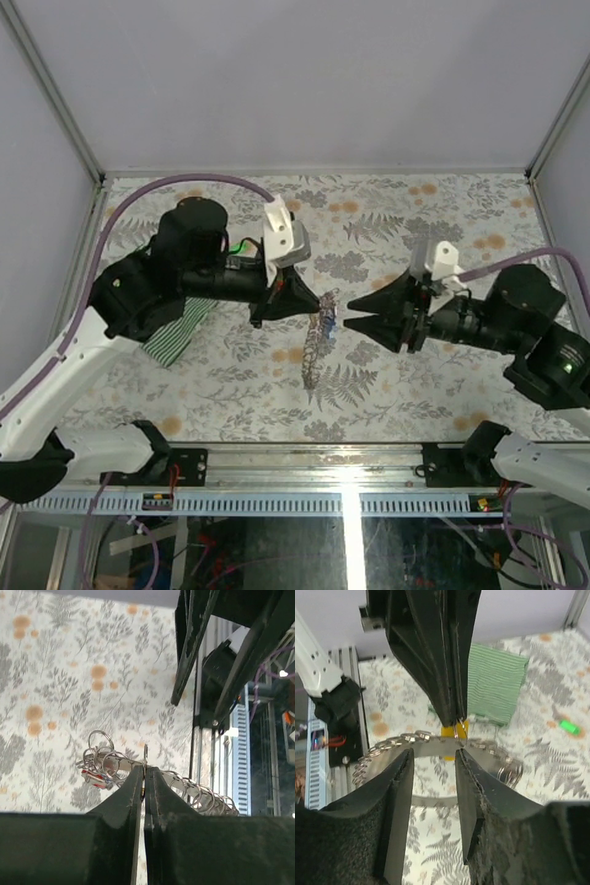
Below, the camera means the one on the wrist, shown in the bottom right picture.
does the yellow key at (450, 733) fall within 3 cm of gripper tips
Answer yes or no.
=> No
